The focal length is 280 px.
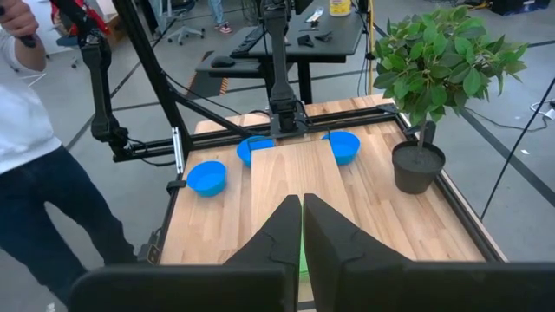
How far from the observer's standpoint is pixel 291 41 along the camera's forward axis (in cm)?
122.8

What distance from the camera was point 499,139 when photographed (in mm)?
1955

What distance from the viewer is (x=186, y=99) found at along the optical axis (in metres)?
0.876

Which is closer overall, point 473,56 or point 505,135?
point 473,56

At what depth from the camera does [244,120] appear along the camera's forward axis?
1086mm

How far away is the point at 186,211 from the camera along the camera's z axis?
0.791m

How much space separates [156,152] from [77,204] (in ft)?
1.403

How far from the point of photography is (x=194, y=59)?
147.31 inches

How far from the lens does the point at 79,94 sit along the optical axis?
142.39 inches

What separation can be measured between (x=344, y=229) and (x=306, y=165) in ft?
1.893

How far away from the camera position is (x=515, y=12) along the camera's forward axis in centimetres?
344.5

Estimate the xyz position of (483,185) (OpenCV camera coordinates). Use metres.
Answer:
(1.270, 0.169, 1.698)

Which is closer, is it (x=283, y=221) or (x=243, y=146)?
(x=283, y=221)

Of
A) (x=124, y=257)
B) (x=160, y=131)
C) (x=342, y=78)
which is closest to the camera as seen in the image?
(x=124, y=257)

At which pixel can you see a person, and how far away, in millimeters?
[35,173], 928 millimeters

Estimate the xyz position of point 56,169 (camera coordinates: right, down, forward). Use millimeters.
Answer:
(-778, 40, 995)

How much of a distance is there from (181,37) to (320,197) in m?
4.406

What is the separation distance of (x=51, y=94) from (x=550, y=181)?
17.049 ft
